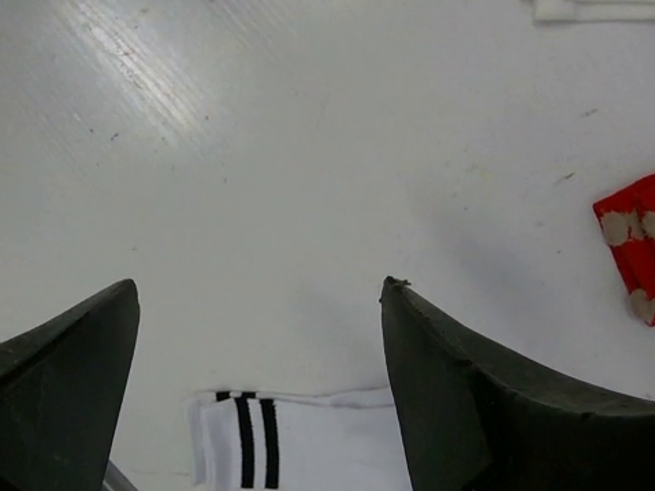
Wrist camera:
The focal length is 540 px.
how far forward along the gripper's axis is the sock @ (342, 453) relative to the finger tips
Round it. Approximately 3cm.
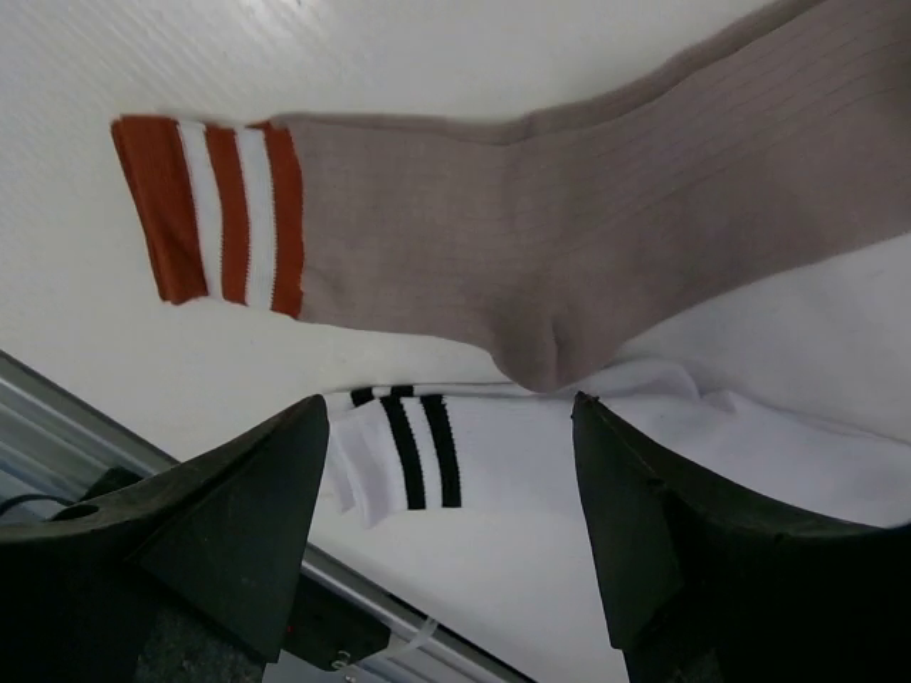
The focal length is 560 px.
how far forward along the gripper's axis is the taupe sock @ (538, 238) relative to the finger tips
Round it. Approximately 7cm.
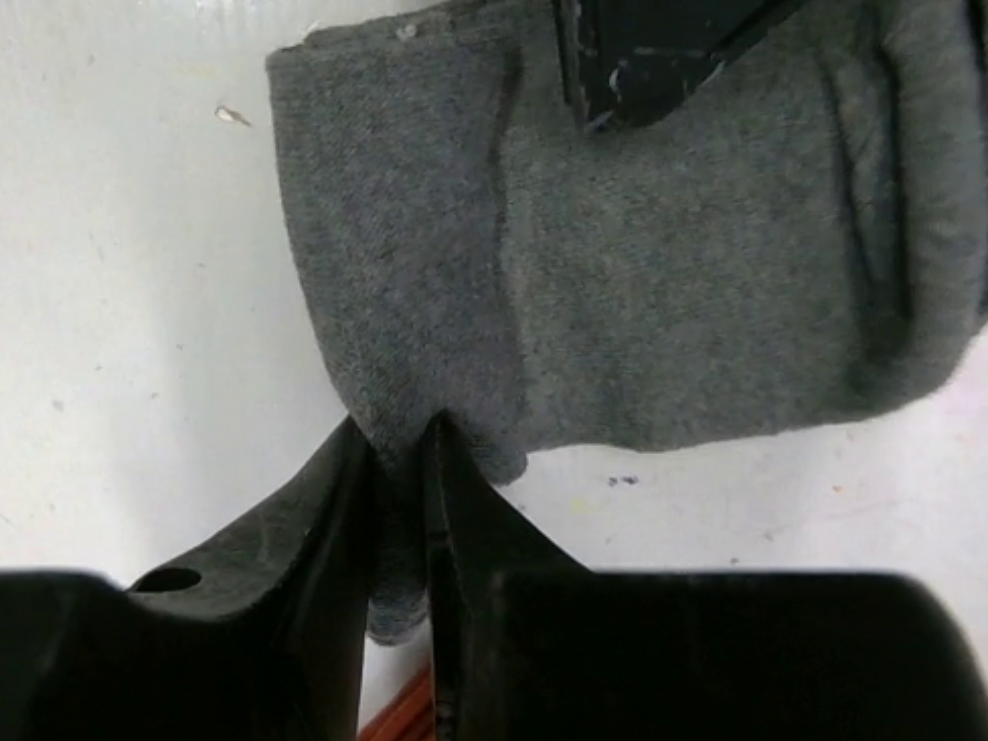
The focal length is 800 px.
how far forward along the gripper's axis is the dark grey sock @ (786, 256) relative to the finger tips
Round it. Approximately 2cm.
